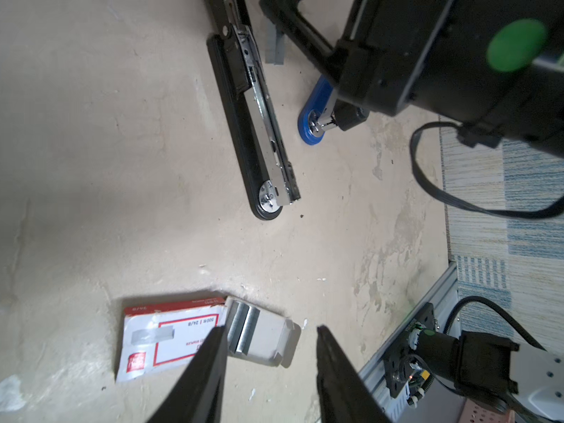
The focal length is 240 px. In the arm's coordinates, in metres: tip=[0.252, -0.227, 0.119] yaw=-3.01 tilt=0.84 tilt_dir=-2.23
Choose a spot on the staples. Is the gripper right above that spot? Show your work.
Staples: at (243, 330)
Spot straight below the gripper: (267, 341)
Offset right in the picture ~ 0.054 m (as if seen from straight overhead; perspective puts the point's pixel left of the landing spot)
Offset up in the picture ~ -0.040 m (as if seen from straight overhead; perspective puts the point's pixel above the landing spot)
Picture right, in the arm's axes = (cos(yaw), sin(yaw)) = (cos(-3.01), sin(-3.01)) = (-0.991, -0.131)
Picture up, in the arm's axes = (-sin(yaw), cos(yaw)) = (0.131, -0.991)
Move = offset right * picture right + offset up * picture up = 0.054 * (-0.991, -0.131) + (-0.040) * (0.131, -0.991) = (-0.059, 0.033) m
New position = tip + move = (0.252, -0.227) + (-0.059, 0.033) = (0.193, -0.194) m
Distance to move = sqrt((-0.059)**2 + 0.033**2) = 0.068 m
Lined up (within 0.02 m)? 0.068 >= 0.02, so no
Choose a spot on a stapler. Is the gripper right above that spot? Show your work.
Stapler: at (256, 121)
Spot straight below the gripper: (267, 341)
Offset right in the picture ~ 0.051 m (as if seen from straight overhead; perspective puts the point's pixel left of the landing spot)
Offset up in the picture ~ 0.124 m
Picture right, in the arm's axes = (cos(yaw), sin(yaw)) = (cos(-3.01), sin(-3.01)) = (-0.991, -0.131)
Picture up, in the arm's axes = (-sin(yaw), cos(yaw)) = (0.131, -0.991)
Move = offset right * picture right + offset up * picture up = 0.051 * (-0.991, -0.131) + 0.124 * (0.131, -0.991) = (-0.034, -0.130) m
New position = tip + move = (0.252, -0.227) + (-0.034, -0.130) = (0.218, -0.357) m
Distance to move = sqrt((-0.034)**2 + (-0.130)**2) = 0.134 m
Lined up (within 0.02 m)? 0.134 >= 0.02, so no
